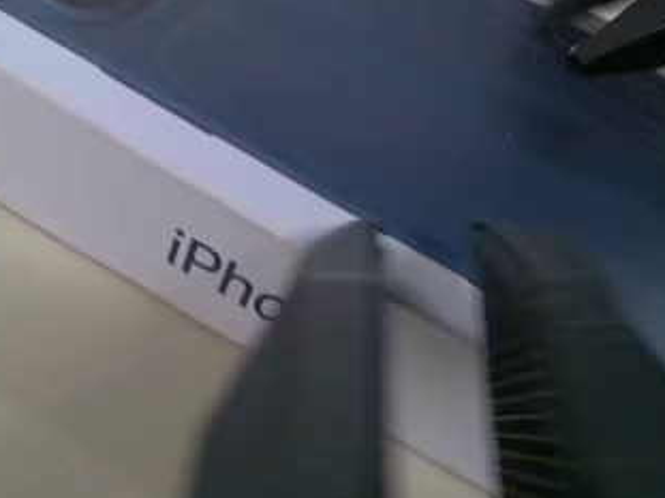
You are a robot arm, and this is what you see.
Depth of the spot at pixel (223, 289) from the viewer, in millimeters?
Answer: Roughly 116 millimeters.
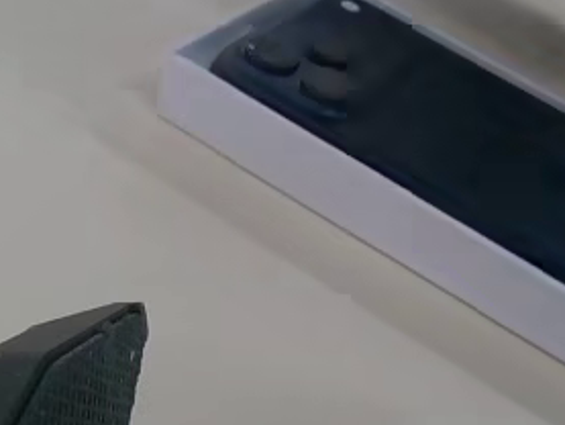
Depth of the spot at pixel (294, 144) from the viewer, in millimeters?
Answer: Roughly 205 millimeters.
